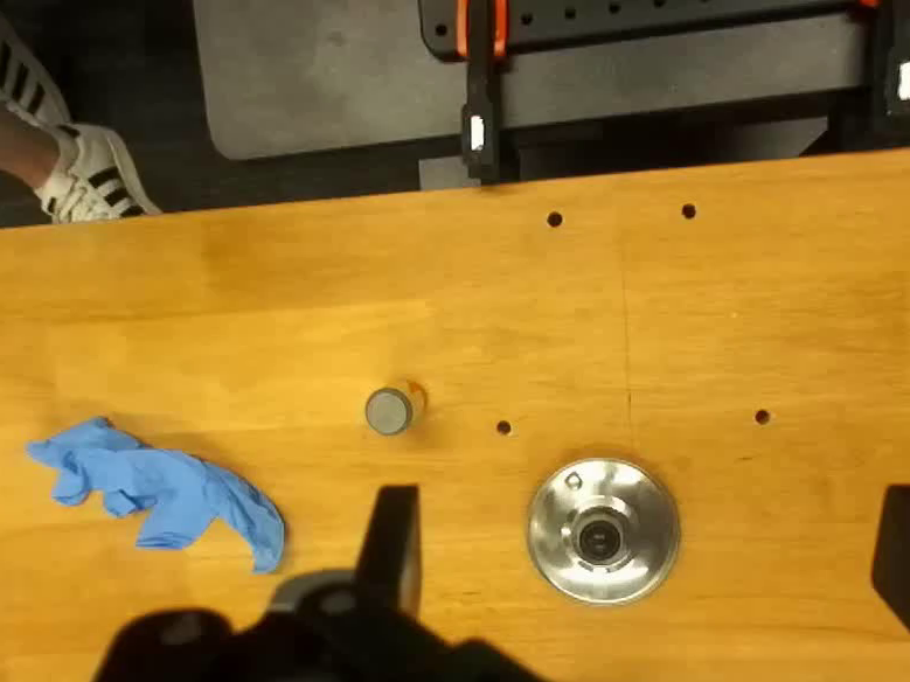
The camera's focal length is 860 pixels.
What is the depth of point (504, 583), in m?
0.560
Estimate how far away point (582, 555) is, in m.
0.531
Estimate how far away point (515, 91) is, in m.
0.517
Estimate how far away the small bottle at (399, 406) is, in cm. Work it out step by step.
Physical size: about 3.9 cm
Endpoints: (367, 421), (424, 396)
Size in pixels = sqrt((424 - 367)^2 + (421 - 396)^2) = 62 px
Distance from the camera = focal length * physical size / size in pixels = 860 * 3.9 / 62 = 54.1 cm
